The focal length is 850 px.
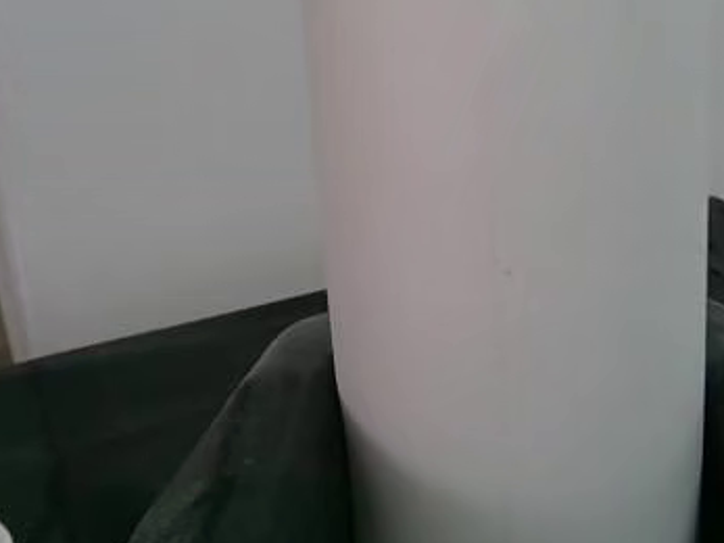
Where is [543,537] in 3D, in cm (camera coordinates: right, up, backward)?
(1.4, -2.1, -6.5)

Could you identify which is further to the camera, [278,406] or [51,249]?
[51,249]

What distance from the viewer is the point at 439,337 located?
63 millimetres

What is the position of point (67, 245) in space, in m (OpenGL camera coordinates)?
(-0.179, 0.016, -0.538)

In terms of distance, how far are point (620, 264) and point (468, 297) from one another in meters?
0.011

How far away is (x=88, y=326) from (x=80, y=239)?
2.47 inches

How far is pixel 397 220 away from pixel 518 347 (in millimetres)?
13

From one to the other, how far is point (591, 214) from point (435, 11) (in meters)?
0.018

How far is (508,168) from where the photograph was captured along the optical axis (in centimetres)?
6.0

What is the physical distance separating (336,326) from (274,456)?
0.012 m

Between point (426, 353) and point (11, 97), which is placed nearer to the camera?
point (426, 353)

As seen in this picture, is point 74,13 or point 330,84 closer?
point 330,84

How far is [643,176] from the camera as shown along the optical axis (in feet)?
0.199

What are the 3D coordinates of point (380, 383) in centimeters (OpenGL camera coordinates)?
(0.2, -0.9, -6.7)

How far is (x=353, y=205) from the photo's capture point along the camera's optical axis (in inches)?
2.64

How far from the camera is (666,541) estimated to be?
6.7cm

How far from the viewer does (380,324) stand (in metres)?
0.066

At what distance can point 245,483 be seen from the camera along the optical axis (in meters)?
0.063

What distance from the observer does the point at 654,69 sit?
0.197 feet

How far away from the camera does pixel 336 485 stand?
0.227ft
